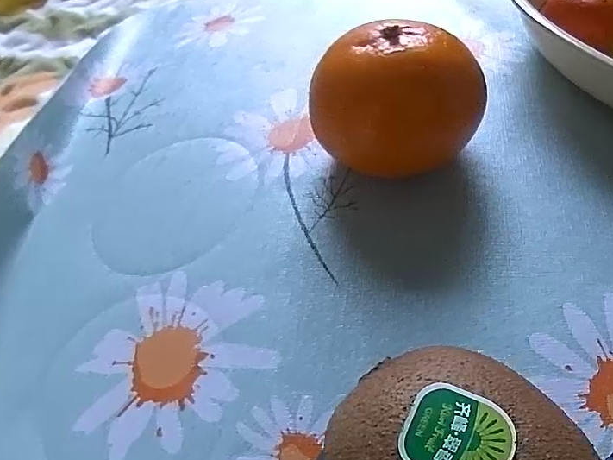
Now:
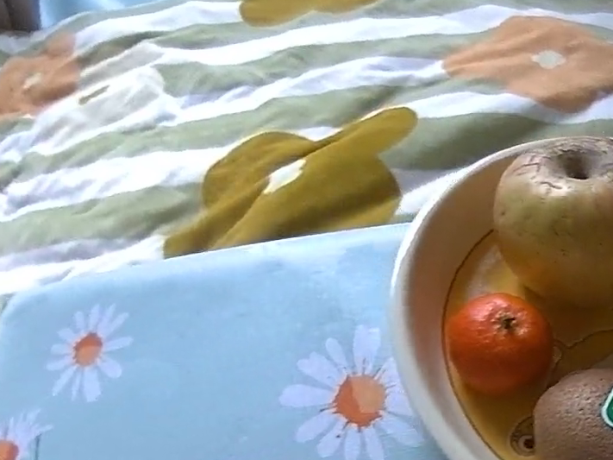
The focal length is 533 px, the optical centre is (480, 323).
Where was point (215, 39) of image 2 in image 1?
out of view
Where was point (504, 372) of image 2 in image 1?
[592, 22]
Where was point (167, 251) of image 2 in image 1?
hidden
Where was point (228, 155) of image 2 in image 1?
hidden
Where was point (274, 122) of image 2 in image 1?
out of view
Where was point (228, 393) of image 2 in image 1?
hidden
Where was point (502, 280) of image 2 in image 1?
hidden
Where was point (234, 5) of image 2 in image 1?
out of view
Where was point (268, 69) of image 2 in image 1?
out of view
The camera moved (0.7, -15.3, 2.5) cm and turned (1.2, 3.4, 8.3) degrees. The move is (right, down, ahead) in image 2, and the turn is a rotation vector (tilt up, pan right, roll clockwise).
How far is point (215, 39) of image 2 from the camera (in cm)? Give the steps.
Same point in image 1: out of view, so can't triangulate
Depth ≈ 69.6 cm
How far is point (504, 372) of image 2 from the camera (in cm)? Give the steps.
Same point in image 1: (592, 22)
Lens distortion: too large to triangulate
Depth ≈ 18.7 cm
